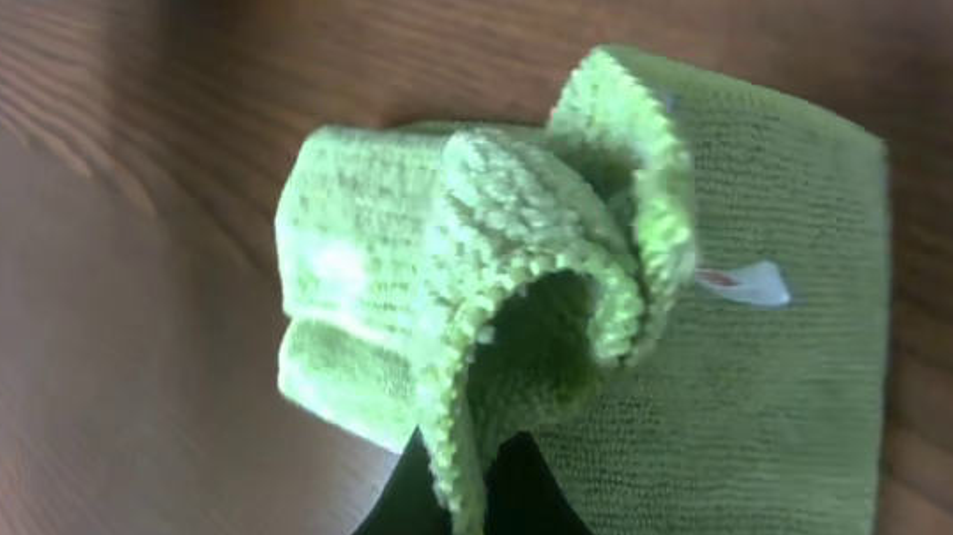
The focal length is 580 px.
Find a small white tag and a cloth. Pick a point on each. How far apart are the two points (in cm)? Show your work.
Small white tag: at (748, 285), depth ≈ 12.2 cm
Cloth: at (494, 248), depth ≈ 7.4 cm
Gap in the image plane ≈ 5.8 cm
Depth gap = 12.2 − 7.4 = 4.8 cm
Straight-line distance = √(gap in the image plane² + depth gap²) = √(5.8² + 4.8²) = 7.5 cm
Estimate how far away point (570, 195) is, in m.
0.08
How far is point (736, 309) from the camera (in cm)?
12.3
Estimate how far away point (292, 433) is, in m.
0.22
